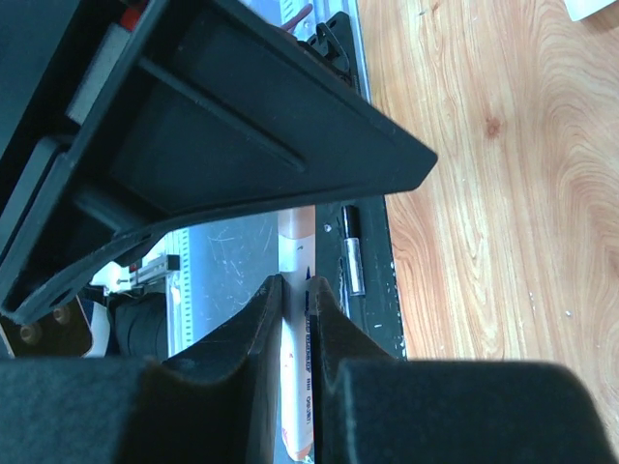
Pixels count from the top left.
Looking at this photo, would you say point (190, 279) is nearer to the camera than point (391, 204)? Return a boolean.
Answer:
False
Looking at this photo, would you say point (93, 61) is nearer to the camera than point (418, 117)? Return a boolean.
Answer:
True
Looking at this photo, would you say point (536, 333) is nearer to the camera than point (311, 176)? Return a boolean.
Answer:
False
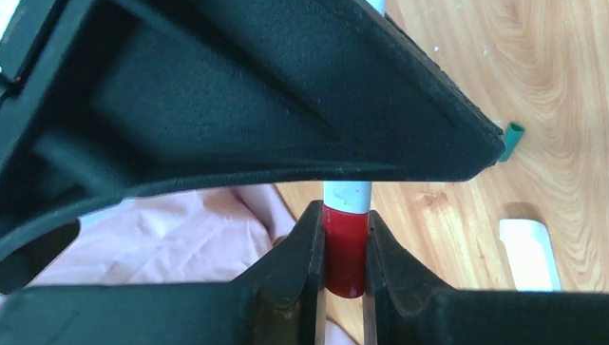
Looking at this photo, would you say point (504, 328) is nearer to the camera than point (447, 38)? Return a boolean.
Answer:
True
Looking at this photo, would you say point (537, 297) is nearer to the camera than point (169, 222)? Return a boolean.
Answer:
True
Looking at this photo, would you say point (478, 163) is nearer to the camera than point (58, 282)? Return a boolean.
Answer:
True
